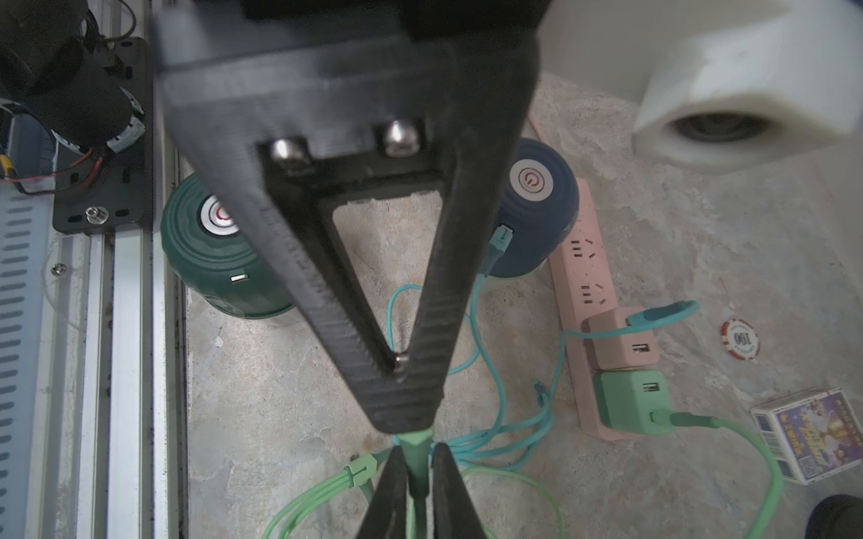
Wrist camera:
What lateral offset separates the pink power strip @ column 583, row 280 from the gripper's fingertips?
Options: right by 0.153 meters | left by 0.153 meters
right by 0.153 meters
Move the end effector until it points at the dark blue grinder @ column 537, row 210 — how far in each direction, sideways and vertical?
Options: left by 0.076 meters, then down by 0.041 meters | right by 0.076 meters, then down by 0.041 meters | left by 0.076 meters, then up by 0.041 meters | right by 0.076 meters, then up by 0.041 meters
right by 0.076 meters, then up by 0.041 meters
